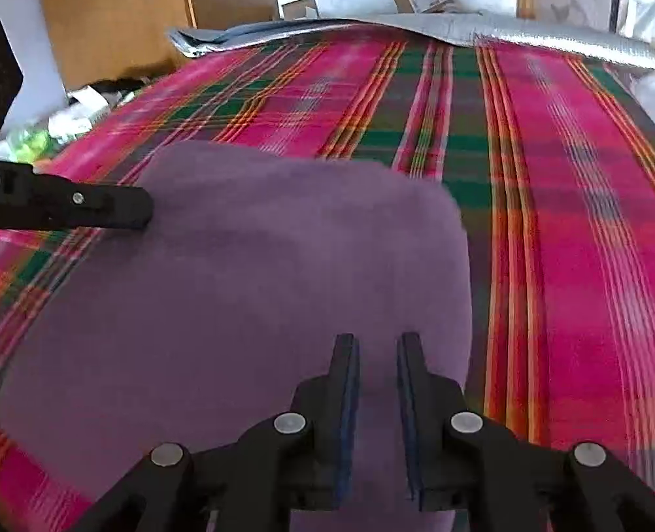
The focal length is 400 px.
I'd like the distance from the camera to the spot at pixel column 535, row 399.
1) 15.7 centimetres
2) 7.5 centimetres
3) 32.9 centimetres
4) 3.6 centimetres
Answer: 1
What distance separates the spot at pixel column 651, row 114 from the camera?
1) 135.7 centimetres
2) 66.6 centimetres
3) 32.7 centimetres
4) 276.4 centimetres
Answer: 1
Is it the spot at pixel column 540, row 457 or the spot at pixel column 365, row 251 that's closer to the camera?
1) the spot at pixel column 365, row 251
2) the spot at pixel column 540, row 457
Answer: 2
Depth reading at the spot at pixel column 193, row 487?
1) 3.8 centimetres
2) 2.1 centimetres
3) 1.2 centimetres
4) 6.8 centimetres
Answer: 4
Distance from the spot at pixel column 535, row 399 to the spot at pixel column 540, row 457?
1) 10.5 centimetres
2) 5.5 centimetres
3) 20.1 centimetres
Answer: 1
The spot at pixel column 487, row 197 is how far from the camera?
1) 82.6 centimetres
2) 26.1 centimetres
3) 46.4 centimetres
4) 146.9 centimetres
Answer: 2
